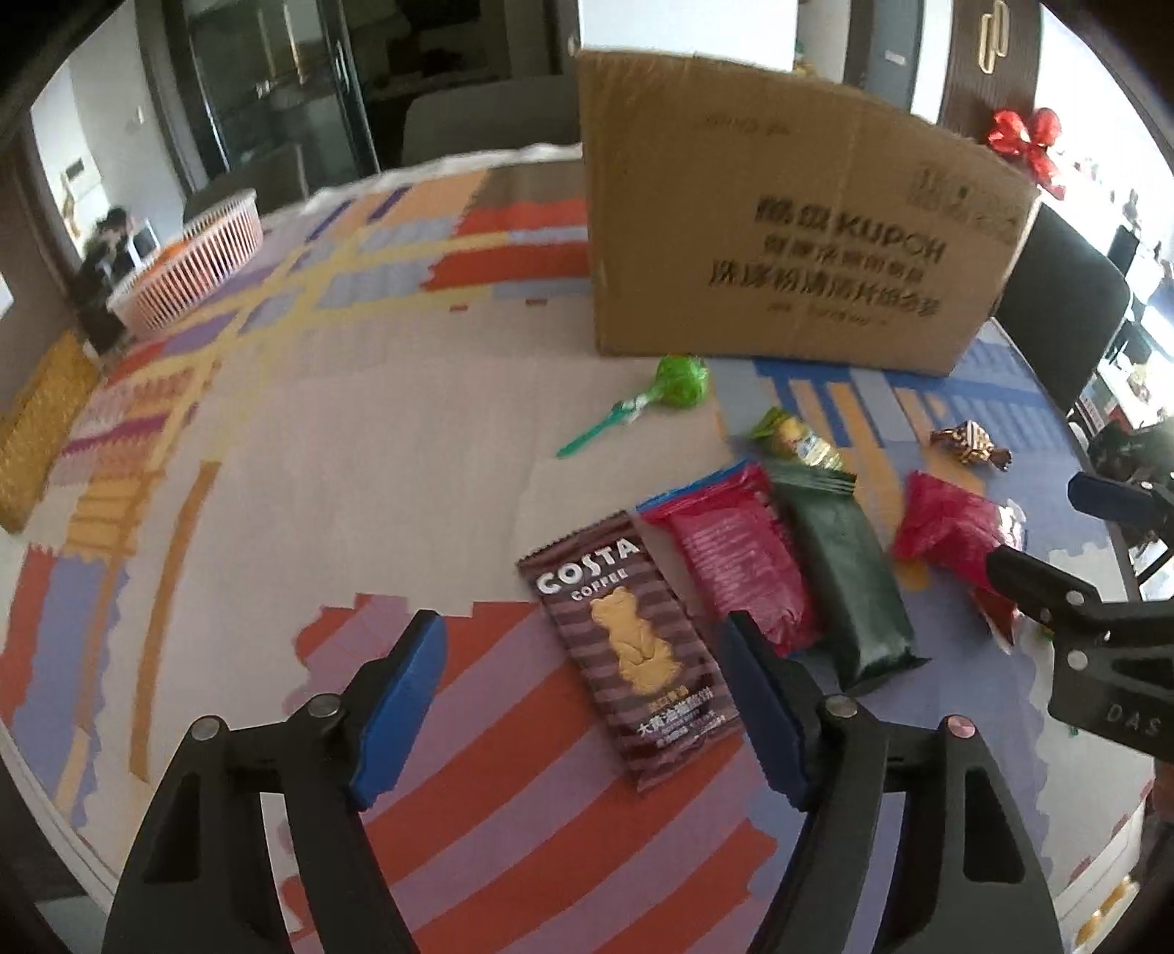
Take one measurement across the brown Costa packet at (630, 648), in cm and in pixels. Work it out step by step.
Real size ≈ 4.0 cm
Endpoints: (583, 674), (688, 617)
Apparent size = √((688 - 583)² + (674 - 617)²) = 119 px
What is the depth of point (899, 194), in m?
0.122
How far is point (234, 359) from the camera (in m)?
0.267
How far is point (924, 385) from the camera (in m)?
0.213
